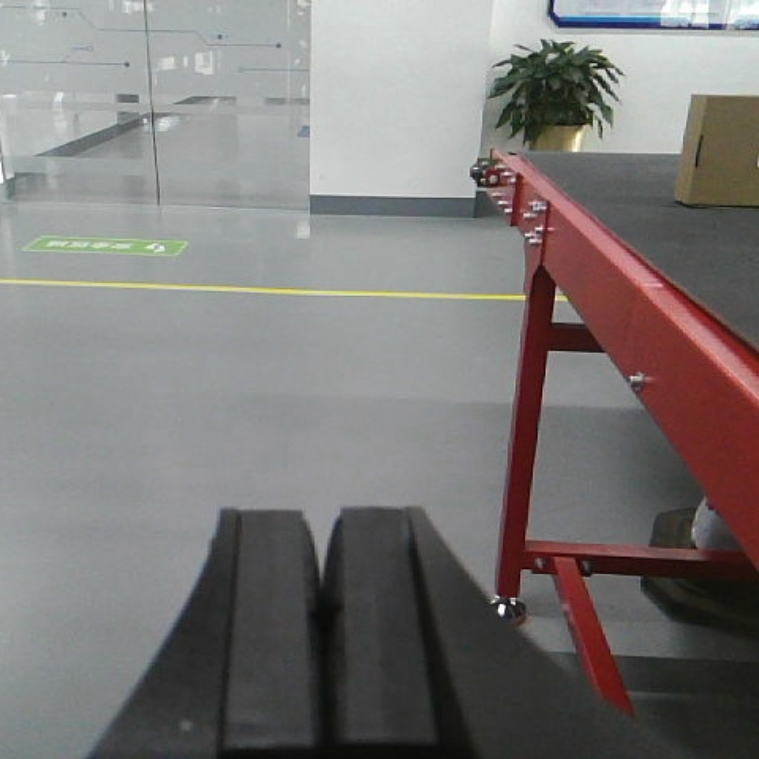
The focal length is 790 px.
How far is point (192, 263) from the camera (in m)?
3.451
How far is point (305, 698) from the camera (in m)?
0.083
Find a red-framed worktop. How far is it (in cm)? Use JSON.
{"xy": [636, 207], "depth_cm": 119.1}
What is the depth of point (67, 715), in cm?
121.9
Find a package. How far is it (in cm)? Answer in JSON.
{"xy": [747, 151], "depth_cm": 117.9}
